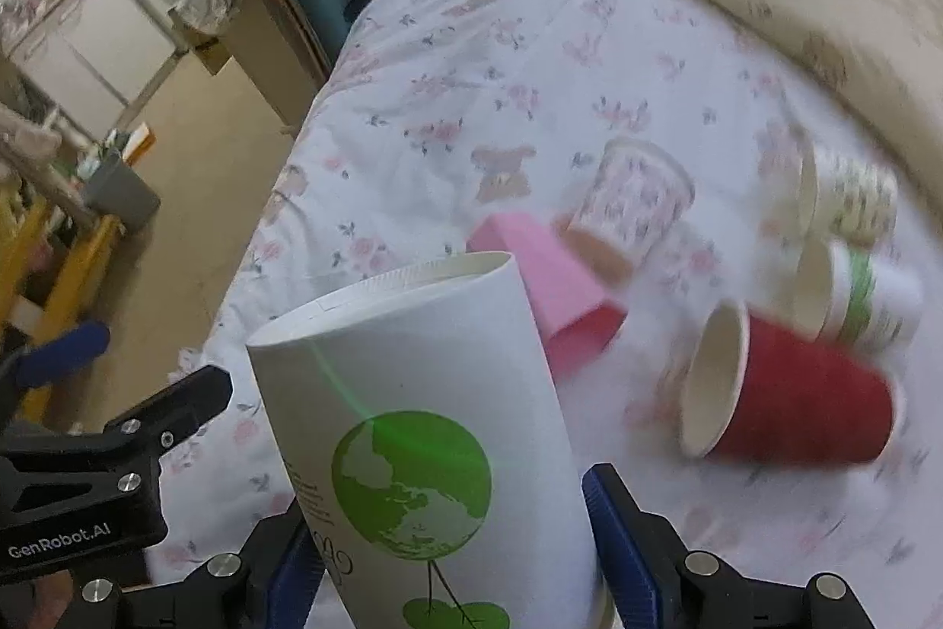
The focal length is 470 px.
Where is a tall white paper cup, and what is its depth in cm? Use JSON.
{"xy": [412, 401], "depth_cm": 6.8}
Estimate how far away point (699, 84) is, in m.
0.346
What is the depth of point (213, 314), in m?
1.039
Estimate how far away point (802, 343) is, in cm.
19.1
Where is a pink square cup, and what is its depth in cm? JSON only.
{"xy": [577, 316], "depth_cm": 23.5}
